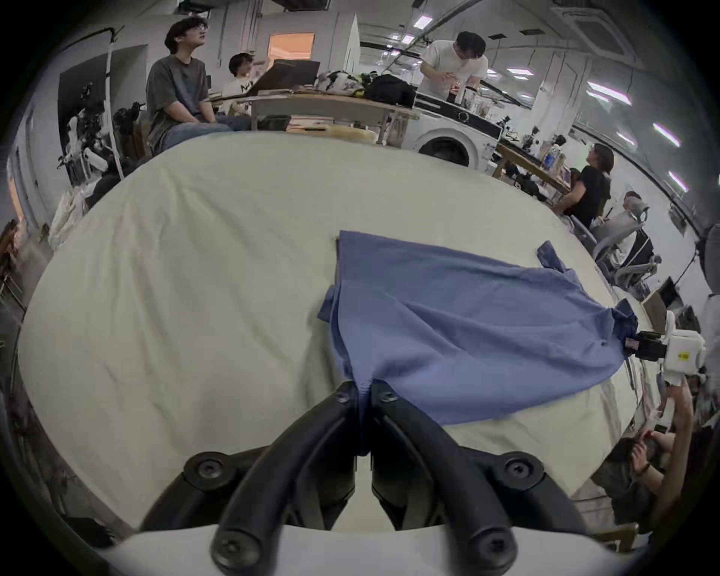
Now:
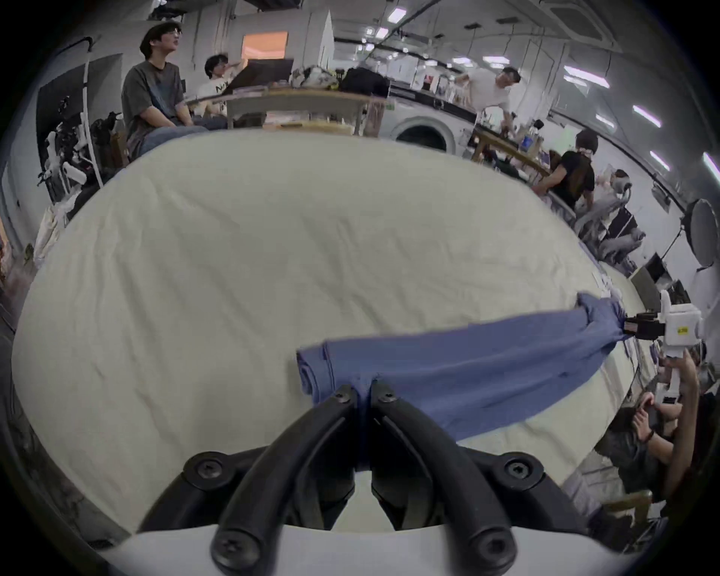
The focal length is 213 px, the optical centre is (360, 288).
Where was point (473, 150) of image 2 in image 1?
[495, 165]
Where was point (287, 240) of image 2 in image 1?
[305, 251]
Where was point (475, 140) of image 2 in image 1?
[498, 154]
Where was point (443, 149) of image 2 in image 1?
[466, 162]
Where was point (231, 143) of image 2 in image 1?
[254, 144]
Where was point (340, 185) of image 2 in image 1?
[361, 196]
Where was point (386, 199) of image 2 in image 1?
[406, 214]
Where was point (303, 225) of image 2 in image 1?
[322, 237]
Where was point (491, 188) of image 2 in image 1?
[511, 206]
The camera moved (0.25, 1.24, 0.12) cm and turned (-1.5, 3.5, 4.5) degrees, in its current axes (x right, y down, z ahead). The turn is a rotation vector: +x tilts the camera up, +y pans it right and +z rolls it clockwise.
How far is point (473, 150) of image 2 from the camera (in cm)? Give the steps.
In image 1: (495, 165)
Lens distortion: too large to triangulate
Estimated depth ≈ 112.8 cm
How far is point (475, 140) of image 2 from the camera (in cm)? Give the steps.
In image 1: (498, 154)
Lens distortion: too large to triangulate
Estimated depth ≈ 104.8 cm
